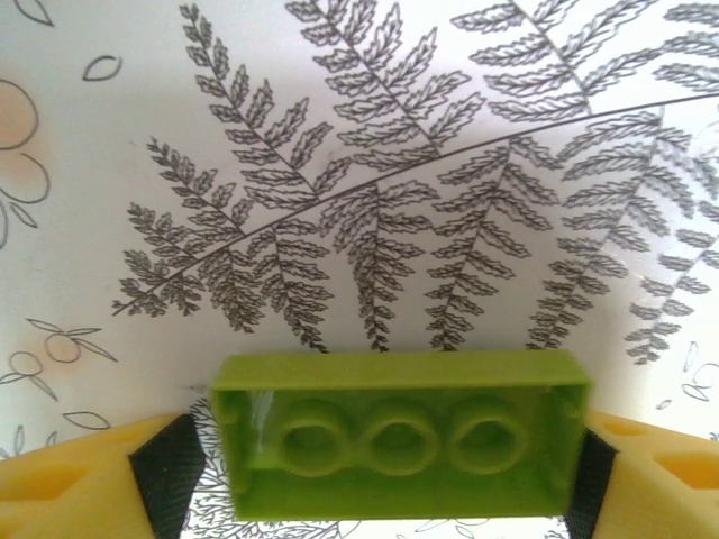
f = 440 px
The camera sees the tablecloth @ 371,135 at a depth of 7.1 cm.
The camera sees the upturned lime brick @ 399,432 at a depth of 8.4 cm.
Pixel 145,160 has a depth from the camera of 7.3 cm.
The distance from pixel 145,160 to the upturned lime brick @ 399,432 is 6.7 cm.
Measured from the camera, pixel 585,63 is 6.7 cm away.
